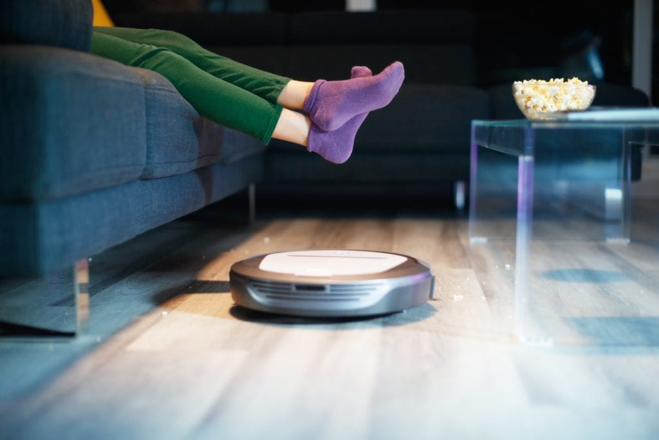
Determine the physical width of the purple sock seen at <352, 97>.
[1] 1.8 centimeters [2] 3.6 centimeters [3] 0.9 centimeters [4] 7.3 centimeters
[4]

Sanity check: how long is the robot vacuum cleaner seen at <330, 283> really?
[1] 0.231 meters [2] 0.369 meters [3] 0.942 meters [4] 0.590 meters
[2]

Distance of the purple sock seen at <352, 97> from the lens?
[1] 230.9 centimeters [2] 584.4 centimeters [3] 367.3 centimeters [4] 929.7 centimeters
[1]

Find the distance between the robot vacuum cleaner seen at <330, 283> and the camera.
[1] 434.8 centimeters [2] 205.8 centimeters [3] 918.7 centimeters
[2]

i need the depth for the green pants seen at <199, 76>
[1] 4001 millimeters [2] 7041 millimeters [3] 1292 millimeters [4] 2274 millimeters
[4]

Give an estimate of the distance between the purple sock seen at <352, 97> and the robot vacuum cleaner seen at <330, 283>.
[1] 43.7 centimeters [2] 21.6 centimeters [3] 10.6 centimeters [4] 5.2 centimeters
[1]

